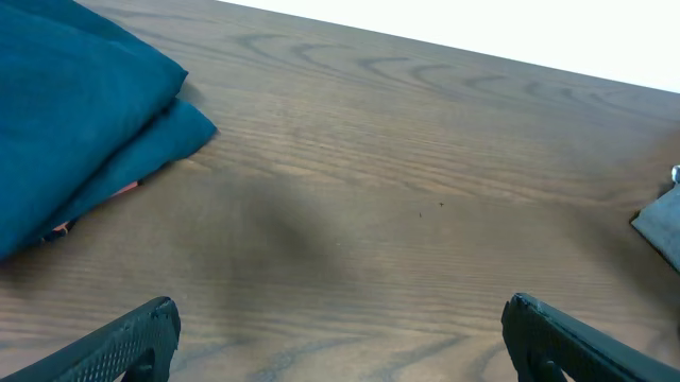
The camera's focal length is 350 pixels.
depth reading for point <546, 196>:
0.505 m
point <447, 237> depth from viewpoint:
0.427 m
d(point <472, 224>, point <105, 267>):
0.410 m
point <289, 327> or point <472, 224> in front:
point <289, 327>
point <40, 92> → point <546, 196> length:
0.590 m
